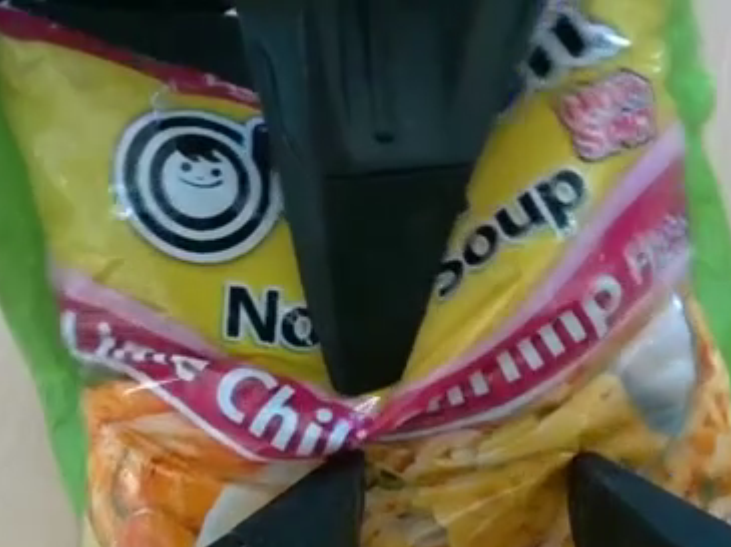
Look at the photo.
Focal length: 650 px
Q1. Should the jaws be shifted right to match up with the packet at <109, 165>?
A1. no

